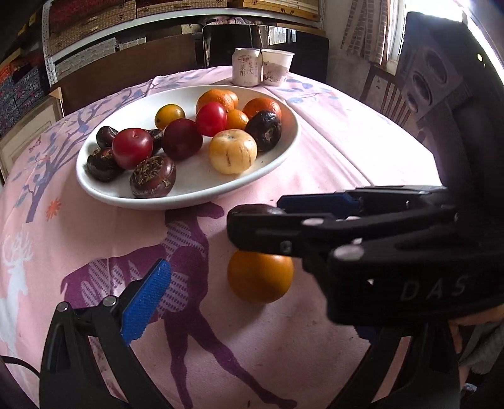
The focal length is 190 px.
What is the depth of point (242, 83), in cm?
36.1
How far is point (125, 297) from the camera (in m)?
0.07
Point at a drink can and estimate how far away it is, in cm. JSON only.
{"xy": [247, 67], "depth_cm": 33.1}
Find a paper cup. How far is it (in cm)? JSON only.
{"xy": [276, 66], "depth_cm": 33.4}
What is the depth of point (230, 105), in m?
0.20
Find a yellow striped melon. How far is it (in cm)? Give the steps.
Location: (232, 152)
Edge pixels: (208, 152), (257, 152)
Span in the image = 257 - 208 = 49 px
True span: about 4.0 cm
Depth = focal length * true span / span in the image = 190 * 4.0 / 49 = 15.5 cm
